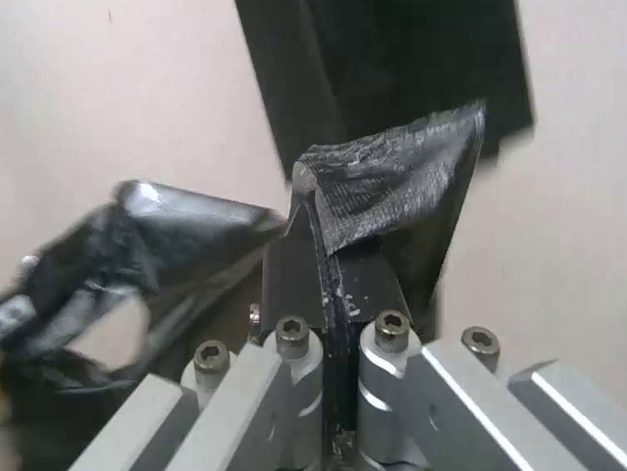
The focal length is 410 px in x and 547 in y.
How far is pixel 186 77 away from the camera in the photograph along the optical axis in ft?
1.886

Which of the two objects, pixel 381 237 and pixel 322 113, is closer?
pixel 381 237

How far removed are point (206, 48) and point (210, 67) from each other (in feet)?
0.064

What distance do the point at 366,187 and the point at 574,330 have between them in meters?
0.517

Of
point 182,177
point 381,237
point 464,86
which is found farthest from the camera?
point 182,177

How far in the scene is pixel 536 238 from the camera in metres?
0.500

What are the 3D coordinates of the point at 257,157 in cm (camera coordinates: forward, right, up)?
(59.3, -8.4, 8.7)

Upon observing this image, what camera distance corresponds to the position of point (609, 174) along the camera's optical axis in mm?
440

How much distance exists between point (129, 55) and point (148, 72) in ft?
0.119

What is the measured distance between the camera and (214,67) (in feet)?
1.813

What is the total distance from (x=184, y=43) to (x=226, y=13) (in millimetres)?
82

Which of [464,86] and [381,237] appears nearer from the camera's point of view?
[381,237]

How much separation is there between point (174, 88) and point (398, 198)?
541 mm

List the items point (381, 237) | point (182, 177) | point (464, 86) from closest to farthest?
point (381, 237) → point (464, 86) → point (182, 177)

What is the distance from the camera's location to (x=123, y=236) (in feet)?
0.752

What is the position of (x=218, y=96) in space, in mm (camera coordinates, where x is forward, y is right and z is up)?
(570, -137, 150)

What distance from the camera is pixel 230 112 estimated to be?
1.890 feet

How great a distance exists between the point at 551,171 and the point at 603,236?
0.269 feet

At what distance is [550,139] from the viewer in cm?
44.3

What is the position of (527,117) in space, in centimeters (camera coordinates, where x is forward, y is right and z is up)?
(44.1, 22.4, 9.4)

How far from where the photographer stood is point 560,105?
42.4 centimetres

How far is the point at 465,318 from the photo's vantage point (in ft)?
1.919
